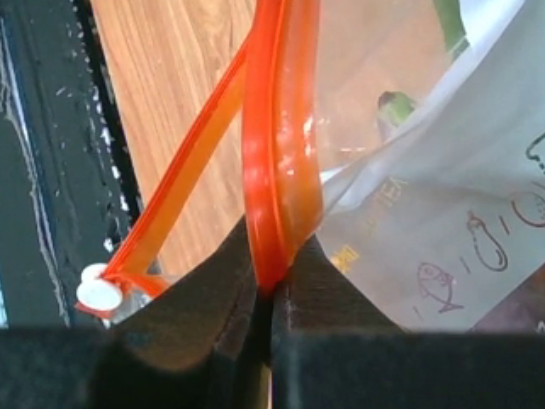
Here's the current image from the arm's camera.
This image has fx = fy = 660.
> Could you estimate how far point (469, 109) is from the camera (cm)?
Close to 17.2 cm.
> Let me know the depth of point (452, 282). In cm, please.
Approximately 17.7 cm.
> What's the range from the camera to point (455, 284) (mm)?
178 mm or so.
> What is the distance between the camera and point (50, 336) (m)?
Its depth is about 0.035 m.
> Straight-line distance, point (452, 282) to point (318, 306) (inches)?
Looks like 3.9 in.
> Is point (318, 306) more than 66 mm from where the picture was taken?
yes
